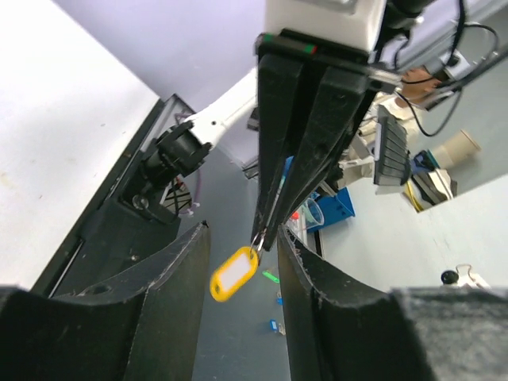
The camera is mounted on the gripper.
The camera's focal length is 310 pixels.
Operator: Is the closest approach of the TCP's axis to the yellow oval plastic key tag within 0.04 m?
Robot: no
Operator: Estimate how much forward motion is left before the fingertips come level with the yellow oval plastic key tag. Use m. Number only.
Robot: 0.013
